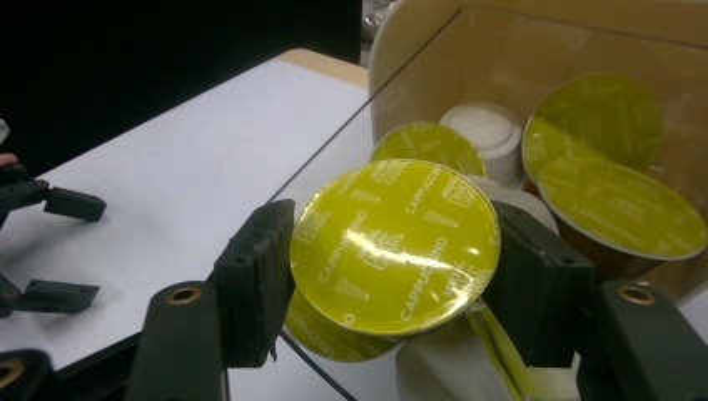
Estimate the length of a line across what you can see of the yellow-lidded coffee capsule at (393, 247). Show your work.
Physical size ≈ 4.9 cm
Edges: (291, 247), (498, 247)
Size in the image = 498 - 291 = 207 px
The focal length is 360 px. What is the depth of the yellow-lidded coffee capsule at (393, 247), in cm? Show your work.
Distance = focal length × physical size / size in the image = 360 × 4.9 / 207 = 8.5 cm
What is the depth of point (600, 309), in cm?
6.6
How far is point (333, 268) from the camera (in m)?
0.085
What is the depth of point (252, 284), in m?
0.070
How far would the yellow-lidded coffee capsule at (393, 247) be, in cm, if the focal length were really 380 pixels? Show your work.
Distance = focal length × physical size / size in the image = 380 × 4.9 / 207 = 9.0 cm
